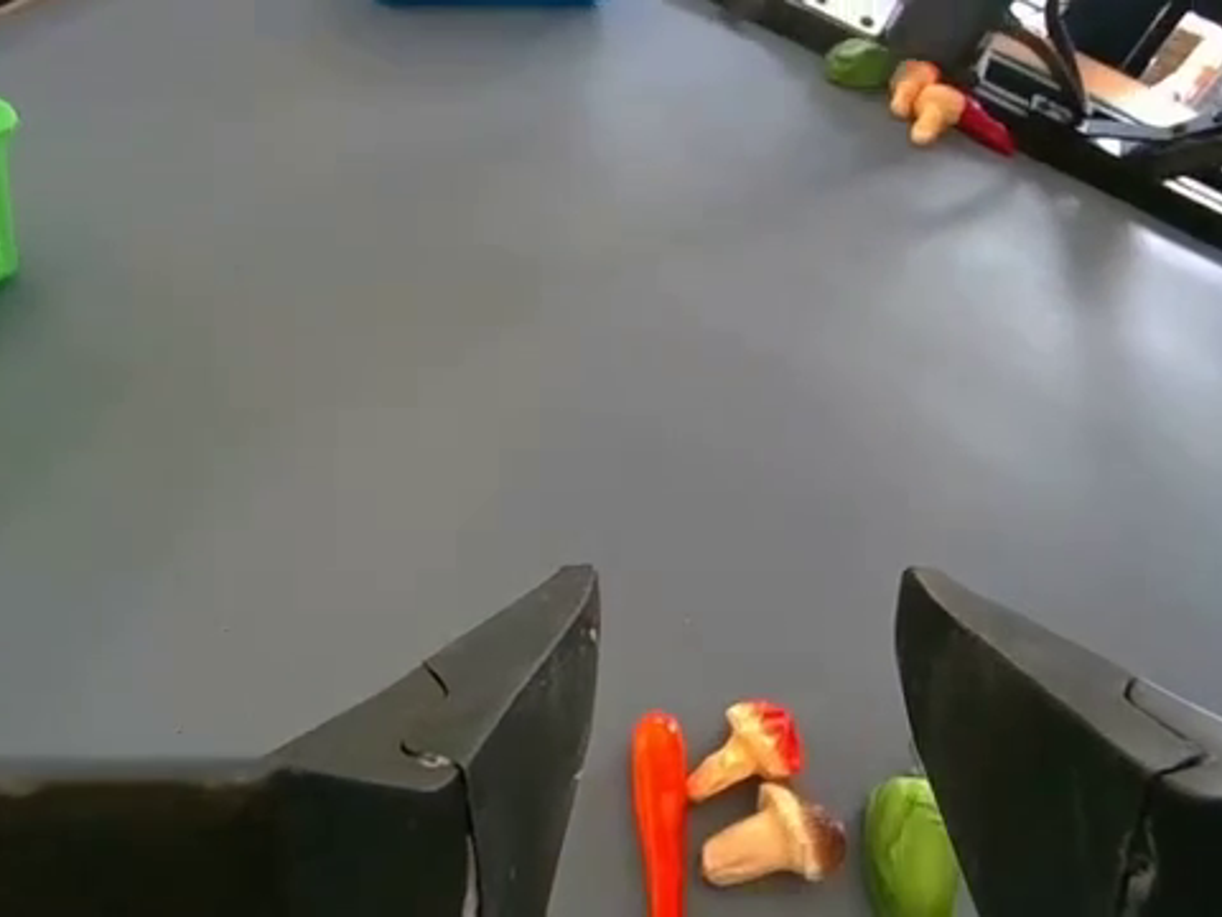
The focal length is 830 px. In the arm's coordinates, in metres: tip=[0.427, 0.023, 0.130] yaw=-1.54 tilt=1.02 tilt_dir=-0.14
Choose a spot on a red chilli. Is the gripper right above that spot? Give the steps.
Red chilli: at (660, 813)
Going straight down, the gripper lands at: (573, 844)
Offset right in the picture ~ 0.020 m
Offset up in the picture ~ 0.006 m
Picture right, in the arm's axes = (cos(yaw), sin(yaw)) = (cos(-1.54), sin(-1.54)) = (0.031, -1.000)
Picture up, in the arm's axes = (-sin(yaw), cos(yaw)) = (1.000, 0.031)
Move = offset right * picture right + offset up * picture up = 0.020 * (0.031, -1.000) + 0.006 * (1.000, 0.031) = (0.007, -0.020) m
Target = tip + move = (0.427, 0.023) + (0.007, -0.020) = (0.434, 0.003) m
Length of the move = sqrt(0.007**2 + (-0.020)**2) = 0.021 m
Lined up (within 0.02 m)? 0.021 >= 0.02, so no
